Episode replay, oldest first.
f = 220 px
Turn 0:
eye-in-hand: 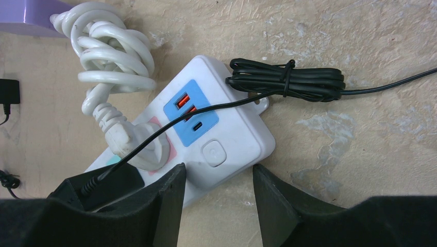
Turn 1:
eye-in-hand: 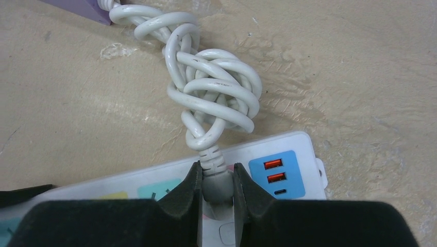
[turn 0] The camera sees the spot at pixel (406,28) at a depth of 12 centimetres.
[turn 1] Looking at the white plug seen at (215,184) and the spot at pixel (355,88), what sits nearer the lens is the white plug seen at (215,184).
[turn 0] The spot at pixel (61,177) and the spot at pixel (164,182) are 26 centimetres apart.
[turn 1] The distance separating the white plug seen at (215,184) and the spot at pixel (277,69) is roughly 13 centimetres.
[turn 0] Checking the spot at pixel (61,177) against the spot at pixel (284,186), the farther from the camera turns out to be the spot at pixel (61,177).
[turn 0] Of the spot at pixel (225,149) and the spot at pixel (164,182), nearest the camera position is the spot at pixel (164,182).
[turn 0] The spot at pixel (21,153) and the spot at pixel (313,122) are 42 centimetres apart.
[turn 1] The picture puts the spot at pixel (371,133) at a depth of 19 centimetres.
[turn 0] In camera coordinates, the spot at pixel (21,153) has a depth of 34 centimetres.
